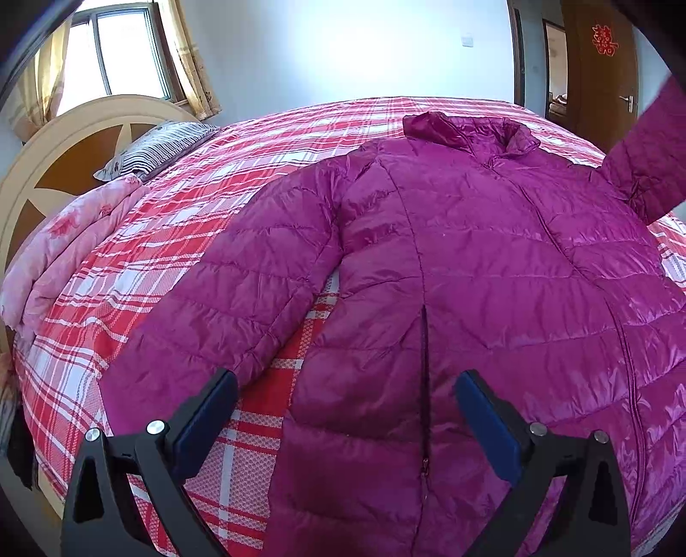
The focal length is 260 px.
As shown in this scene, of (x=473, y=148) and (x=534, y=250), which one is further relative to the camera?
(x=473, y=148)

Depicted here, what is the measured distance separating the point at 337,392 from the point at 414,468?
0.058m

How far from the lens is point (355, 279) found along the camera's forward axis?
0.608ft

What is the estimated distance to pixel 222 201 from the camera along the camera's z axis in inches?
14.85

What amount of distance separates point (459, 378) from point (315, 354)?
0.283 ft

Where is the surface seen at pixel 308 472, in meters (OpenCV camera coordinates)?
(-0.020, 0.091, 0.110)

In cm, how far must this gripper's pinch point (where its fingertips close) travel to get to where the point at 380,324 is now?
3.3

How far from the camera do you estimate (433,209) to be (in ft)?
0.650

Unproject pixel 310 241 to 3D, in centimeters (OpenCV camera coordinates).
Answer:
(-3.2, -4.5, 22.3)

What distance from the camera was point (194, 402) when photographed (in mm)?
78

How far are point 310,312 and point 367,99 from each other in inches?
49.87

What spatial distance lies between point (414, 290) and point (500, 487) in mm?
125

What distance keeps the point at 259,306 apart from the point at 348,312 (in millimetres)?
70

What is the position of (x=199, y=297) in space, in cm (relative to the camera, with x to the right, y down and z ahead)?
(-12.7, 0.3, 20.2)

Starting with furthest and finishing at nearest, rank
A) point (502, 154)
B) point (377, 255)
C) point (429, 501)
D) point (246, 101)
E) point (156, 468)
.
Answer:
point (246, 101) → point (502, 154) → point (377, 255) → point (429, 501) → point (156, 468)

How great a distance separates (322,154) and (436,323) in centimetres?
42.2

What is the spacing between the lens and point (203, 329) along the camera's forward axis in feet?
0.583

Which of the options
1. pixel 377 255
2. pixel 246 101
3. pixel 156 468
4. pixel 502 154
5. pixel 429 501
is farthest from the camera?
pixel 246 101

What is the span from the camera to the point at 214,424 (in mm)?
81

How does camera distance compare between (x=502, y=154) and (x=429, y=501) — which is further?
(x=502, y=154)

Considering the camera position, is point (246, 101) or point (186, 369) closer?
point (186, 369)

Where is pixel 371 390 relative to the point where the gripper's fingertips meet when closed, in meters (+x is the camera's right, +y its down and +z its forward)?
(0.013, 0.016, 0.000)

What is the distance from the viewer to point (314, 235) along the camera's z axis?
0.743ft

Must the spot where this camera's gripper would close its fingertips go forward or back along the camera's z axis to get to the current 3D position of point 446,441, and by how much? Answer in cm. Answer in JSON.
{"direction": "back", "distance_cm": 2.3}

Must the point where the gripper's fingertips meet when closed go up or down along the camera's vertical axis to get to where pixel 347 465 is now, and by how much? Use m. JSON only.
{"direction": "down", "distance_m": 0.050}

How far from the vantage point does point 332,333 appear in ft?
0.528

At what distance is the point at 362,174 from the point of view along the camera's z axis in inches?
10.38
